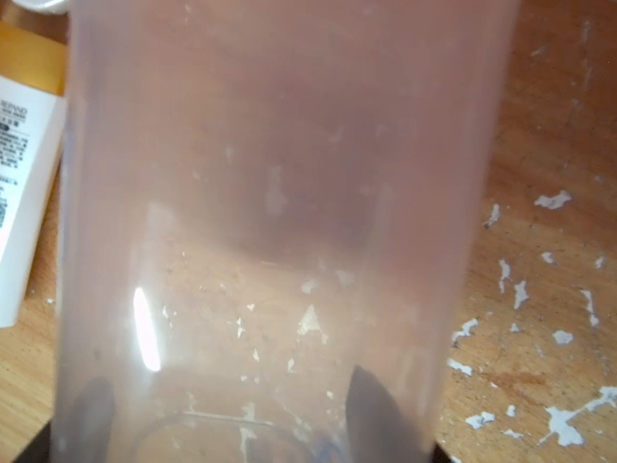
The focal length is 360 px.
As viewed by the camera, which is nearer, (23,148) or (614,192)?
(23,148)

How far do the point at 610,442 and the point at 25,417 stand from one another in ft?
0.85

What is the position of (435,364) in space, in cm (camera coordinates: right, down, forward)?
(4.9, 4.9, 16.7)

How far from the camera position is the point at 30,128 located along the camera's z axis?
0.12 meters

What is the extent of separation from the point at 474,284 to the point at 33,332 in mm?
201

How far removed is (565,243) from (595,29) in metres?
0.07

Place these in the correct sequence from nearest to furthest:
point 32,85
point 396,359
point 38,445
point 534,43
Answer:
point 38,445 → point 32,85 → point 534,43 → point 396,359

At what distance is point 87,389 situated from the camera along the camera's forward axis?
0.521 feet

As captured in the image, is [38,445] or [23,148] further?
[23,148]

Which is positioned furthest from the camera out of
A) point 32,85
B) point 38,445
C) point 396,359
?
point 396,359

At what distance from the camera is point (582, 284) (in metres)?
0.16

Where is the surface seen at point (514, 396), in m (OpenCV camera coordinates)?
(0.079, 0.060, 0.172)

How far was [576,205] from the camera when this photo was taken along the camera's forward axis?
156 millimetres

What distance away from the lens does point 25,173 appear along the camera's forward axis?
0.12 metres

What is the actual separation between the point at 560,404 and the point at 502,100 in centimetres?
11.3

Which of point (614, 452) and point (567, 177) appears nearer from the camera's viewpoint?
point (567, 177)

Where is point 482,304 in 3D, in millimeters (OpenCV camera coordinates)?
(66, 25, 163)

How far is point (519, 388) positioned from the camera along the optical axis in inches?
6.73

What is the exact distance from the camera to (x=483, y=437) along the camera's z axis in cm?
17.5

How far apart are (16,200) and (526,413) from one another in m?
0.22

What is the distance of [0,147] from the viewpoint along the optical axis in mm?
118

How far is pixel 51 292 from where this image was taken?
15.6 centimetres

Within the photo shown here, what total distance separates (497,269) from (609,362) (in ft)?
0.17
